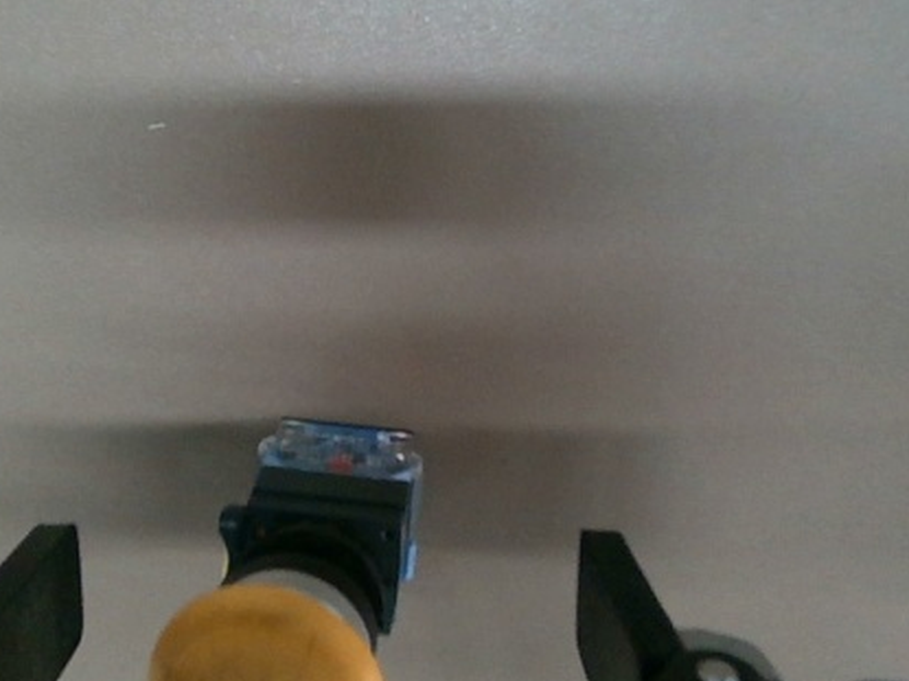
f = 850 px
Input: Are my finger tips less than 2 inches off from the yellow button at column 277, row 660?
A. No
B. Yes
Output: B
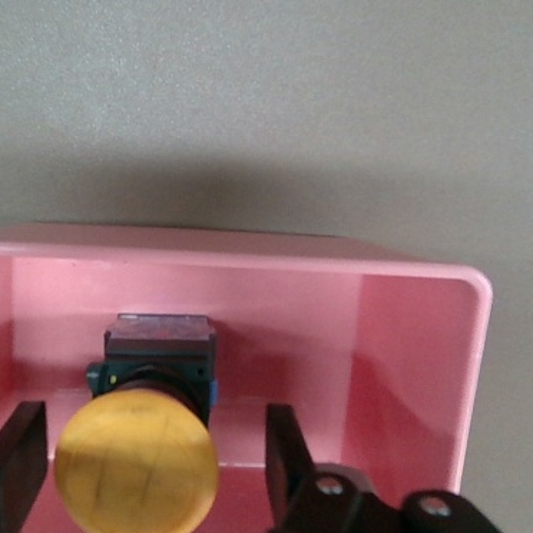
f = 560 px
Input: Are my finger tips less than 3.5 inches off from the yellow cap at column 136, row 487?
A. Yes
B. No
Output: A
